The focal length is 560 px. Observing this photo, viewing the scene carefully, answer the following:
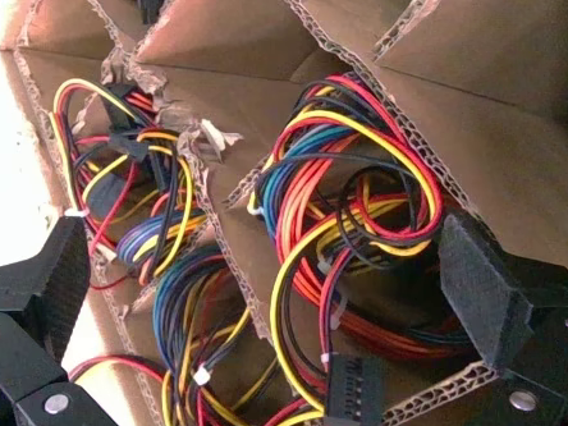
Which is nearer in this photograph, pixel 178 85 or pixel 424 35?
pixel 424 35

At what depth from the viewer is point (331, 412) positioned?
0.559 ft

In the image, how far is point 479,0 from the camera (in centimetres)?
17.6

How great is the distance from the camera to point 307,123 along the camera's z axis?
0.596ft

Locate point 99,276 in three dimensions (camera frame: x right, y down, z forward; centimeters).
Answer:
(-8.8, 3.0, 25.6)

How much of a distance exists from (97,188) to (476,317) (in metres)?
0.173

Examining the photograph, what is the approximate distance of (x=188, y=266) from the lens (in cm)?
22.1

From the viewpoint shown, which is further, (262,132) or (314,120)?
(262,132)

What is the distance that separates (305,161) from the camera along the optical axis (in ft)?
0.595

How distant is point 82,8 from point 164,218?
16.6cm

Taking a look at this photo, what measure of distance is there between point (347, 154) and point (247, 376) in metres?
0.123

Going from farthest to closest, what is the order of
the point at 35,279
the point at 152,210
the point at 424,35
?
the point at 152,210 → the point at 424,35 → the point at 35,279

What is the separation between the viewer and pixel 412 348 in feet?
0.708

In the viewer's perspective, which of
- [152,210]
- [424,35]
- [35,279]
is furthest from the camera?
[152,210]

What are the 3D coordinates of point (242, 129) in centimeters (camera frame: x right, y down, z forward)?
(-1.9, -3.8, 25.0)

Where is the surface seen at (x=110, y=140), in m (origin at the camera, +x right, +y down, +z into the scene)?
(-0.070, -0.029, 0.217)

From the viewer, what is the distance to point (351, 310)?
214 millimetres

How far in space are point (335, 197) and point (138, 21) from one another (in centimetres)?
14.3

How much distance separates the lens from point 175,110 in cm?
23.8

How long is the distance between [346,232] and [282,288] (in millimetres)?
29

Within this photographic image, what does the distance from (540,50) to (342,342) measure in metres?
0.137

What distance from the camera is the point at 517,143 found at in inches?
8.80
